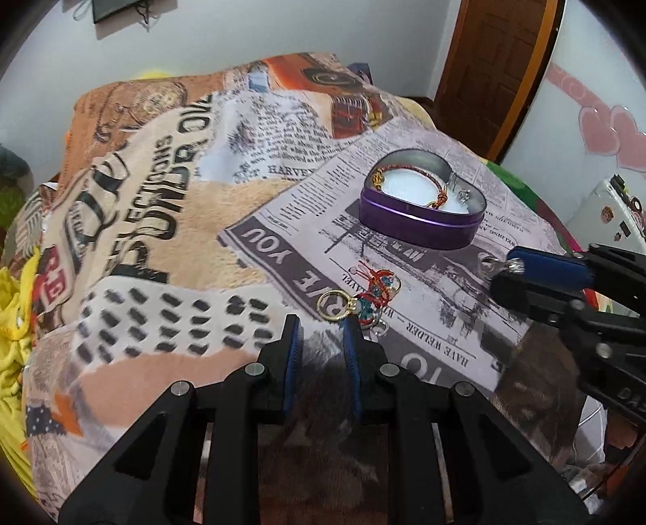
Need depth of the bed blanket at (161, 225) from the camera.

0.143m

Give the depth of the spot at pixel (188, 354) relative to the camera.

0.102m

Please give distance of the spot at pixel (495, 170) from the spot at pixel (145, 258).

0.395m

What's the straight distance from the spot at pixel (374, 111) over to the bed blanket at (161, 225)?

0.339m

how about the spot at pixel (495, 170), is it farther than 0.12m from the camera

Yes

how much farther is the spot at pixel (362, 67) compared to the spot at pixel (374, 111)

0.755m

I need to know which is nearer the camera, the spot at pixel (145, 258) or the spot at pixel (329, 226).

The spot at pixel (145, 258)

